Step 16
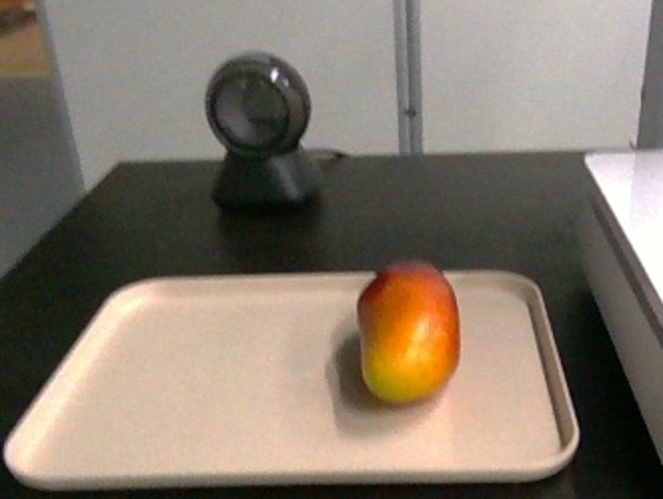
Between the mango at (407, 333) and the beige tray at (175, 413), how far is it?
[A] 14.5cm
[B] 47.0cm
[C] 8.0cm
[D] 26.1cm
[A]
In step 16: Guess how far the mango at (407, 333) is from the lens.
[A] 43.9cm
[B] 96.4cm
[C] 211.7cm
[A]
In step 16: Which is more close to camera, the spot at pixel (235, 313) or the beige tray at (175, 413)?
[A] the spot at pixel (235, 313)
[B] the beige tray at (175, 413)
[B]
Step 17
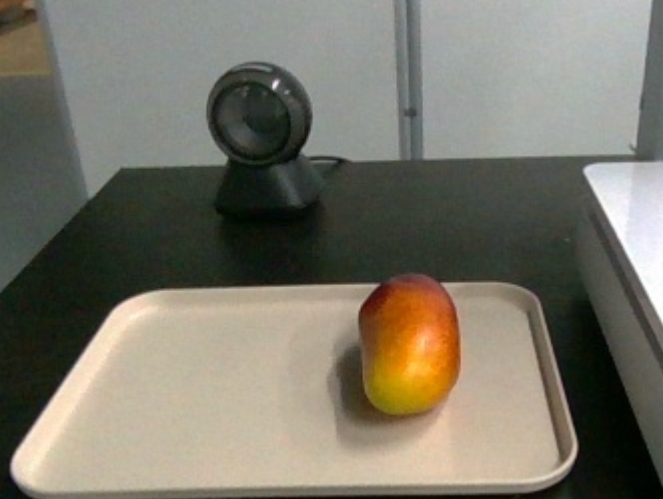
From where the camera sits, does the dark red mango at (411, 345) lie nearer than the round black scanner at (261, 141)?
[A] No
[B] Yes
[B]
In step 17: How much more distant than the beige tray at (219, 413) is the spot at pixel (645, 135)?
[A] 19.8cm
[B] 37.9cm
[A]
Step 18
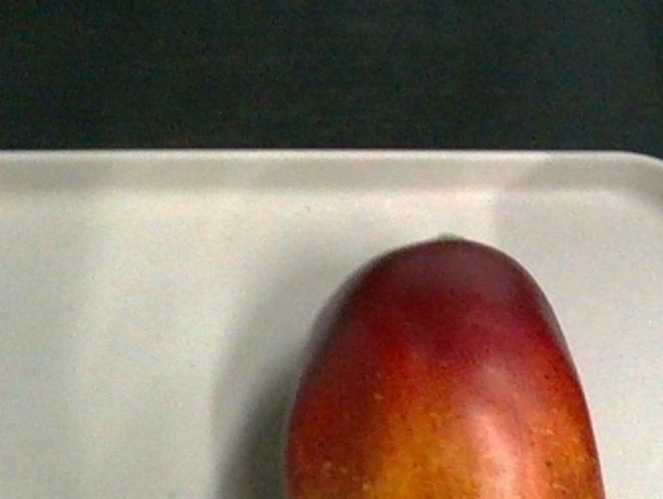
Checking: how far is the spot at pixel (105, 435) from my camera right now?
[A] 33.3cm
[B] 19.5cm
[B]
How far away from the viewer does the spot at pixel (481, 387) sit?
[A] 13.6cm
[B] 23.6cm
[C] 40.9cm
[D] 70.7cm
[A]
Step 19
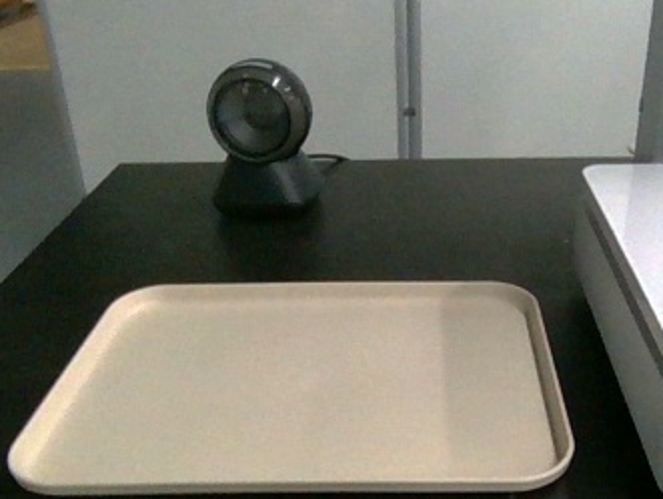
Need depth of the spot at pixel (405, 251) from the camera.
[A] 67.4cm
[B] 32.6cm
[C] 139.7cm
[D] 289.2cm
[A]
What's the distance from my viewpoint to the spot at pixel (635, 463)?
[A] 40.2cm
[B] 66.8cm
[A]
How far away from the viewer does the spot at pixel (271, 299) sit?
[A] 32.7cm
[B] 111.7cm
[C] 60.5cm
[C]
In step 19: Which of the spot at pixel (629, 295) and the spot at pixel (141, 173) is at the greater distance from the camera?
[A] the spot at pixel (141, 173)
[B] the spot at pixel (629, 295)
[A]
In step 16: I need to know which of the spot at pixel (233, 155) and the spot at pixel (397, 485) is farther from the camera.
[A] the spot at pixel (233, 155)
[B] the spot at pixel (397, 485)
[A]
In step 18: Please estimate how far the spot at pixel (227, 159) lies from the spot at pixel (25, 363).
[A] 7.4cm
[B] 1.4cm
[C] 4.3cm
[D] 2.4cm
[A]
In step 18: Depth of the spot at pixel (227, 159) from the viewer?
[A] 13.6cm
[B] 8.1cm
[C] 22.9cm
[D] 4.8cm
[C]
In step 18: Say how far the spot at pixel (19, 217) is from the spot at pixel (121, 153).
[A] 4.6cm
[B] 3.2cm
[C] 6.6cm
[B]
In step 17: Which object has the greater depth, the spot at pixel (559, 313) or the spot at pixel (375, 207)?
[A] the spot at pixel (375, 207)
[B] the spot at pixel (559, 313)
[A]
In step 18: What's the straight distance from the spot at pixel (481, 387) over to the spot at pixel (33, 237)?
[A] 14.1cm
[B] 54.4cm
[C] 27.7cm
[A]
